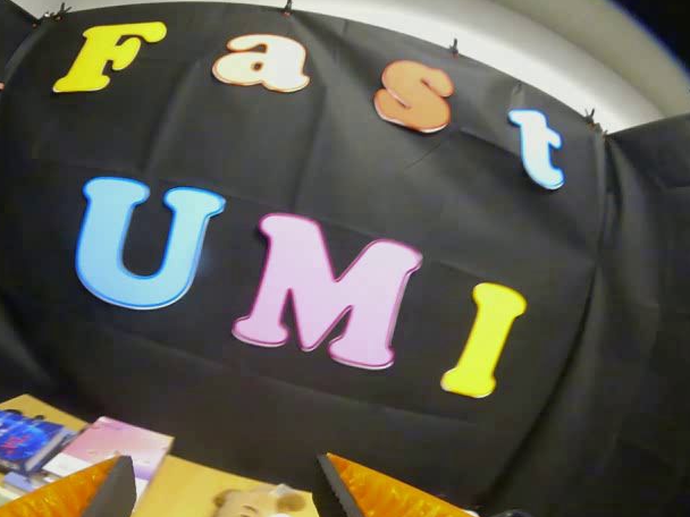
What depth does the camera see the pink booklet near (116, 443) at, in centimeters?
about 47.6 centimeters
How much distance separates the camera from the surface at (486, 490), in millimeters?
about 826 millimeters
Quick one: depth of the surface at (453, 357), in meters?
about 0.835 meters
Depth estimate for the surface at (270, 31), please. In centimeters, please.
about 86.7 centimeters
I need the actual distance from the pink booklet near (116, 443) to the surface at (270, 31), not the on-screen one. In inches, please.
about 47.6 inches
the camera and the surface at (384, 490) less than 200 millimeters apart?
yes
